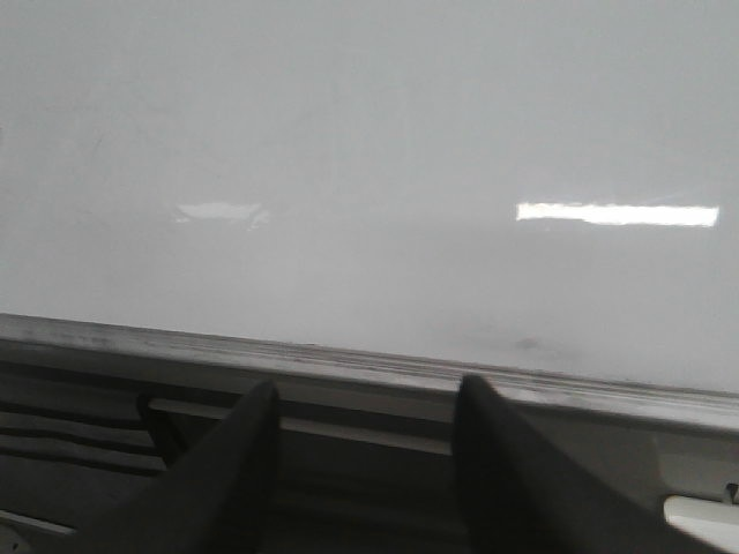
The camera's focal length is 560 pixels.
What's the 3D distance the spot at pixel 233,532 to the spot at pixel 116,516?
22 mm
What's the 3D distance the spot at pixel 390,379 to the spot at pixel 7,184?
316 mm
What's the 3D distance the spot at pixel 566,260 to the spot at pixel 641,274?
37 mm
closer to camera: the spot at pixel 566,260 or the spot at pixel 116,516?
the spot at pixel 116,516
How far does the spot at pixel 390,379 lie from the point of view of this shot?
332 mm
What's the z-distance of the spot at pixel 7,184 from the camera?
416 mm
